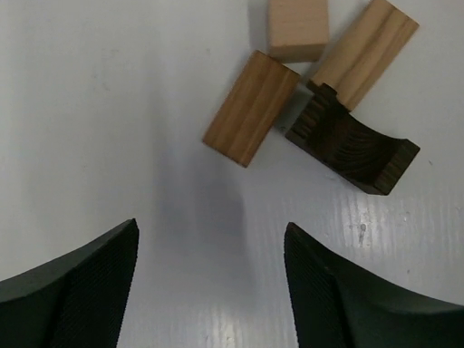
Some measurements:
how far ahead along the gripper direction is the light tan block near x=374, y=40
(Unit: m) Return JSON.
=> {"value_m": 0.102}
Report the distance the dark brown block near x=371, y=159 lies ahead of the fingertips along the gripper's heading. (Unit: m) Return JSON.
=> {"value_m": 0.052}
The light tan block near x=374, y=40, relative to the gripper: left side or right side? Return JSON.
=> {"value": "right"}
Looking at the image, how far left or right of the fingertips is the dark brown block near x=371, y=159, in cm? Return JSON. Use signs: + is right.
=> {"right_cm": 8.4}
